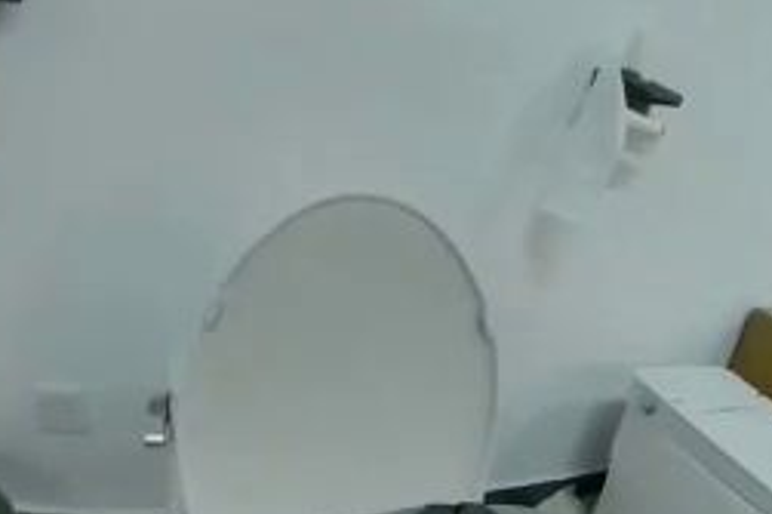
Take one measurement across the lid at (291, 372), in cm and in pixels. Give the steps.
True size ≈ 33.7 cm
Edge pixels: (176, 397), (486, 331)
Apparent size = √((486 − 176)² + (397 − 331)²) = 317 px
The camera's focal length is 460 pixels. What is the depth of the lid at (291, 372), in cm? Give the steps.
Distance from the camera = focal length × true size ÷ apparent size = 460 × 33.7 ÷ 317 = 48.9 cm
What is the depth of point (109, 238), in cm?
62.1
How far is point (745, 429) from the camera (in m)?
0.893
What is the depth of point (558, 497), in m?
1.271
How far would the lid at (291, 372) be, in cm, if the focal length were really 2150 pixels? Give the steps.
Distance from the camera = focal length × true size ÷ apparent size = 2150 × 33.7 ÷ 317 = 228.6 cm
